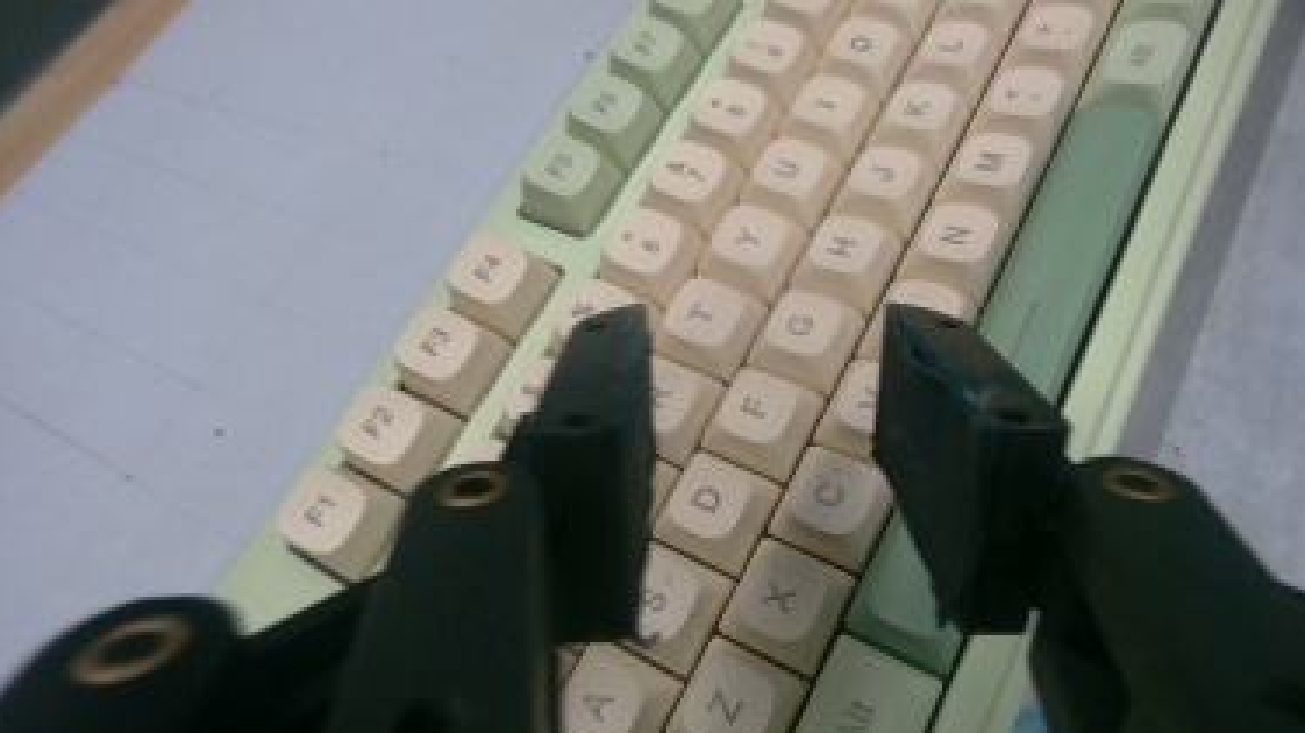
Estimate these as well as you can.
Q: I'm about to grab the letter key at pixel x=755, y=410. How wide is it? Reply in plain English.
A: The estimated width of the letter key at pixel x=755, y=410 is 1.6 centimetres.
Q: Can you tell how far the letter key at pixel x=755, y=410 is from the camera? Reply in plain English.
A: The camera sees the letter key at pixel x=755, y=410 at a depth of 13.7 centimetres.
